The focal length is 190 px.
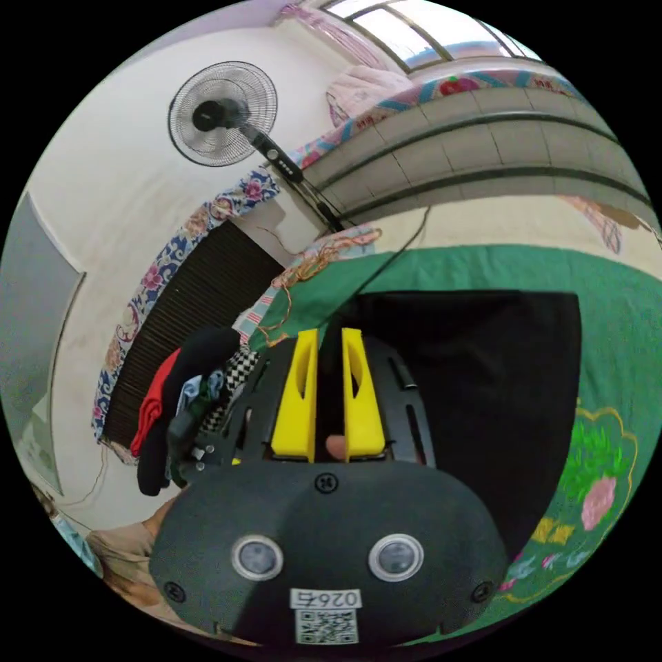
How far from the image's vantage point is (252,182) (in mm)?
908

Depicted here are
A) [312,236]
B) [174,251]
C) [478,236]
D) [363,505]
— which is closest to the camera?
[363,505]

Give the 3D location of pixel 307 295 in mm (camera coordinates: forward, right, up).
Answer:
(623, -77, 130)

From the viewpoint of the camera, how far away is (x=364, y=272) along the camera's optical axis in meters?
0.495

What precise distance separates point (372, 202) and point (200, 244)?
40.25 inches

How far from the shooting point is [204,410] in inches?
17.34

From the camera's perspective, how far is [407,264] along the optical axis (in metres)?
0.404

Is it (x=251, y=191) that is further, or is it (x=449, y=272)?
(x=251, y=191)

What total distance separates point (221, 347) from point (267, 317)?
31.9 centimetres

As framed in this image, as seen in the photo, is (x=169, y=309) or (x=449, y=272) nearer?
(x=449, y=272)

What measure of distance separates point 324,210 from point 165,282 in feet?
3.027

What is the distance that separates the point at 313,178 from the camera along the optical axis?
101.9 cm

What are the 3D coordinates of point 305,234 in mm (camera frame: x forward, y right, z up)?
(1305, -192, 742)

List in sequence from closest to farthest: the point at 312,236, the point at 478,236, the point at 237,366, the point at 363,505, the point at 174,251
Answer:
the point at 363,505 → the point at 478,236 → the point at 237,366 → the point at 174,251 → the point at 312,236

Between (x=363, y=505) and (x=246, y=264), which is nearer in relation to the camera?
(x=363, y=505)

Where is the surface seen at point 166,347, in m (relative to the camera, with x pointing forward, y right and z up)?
(0.786, -0.853, -0.063)

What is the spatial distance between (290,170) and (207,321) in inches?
34.86

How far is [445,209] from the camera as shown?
44.1cm

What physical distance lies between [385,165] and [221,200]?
0.919 m

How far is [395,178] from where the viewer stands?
81.7 cm

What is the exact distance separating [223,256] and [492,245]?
1.119m

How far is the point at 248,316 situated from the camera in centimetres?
88.3

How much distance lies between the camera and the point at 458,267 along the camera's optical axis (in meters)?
0.307
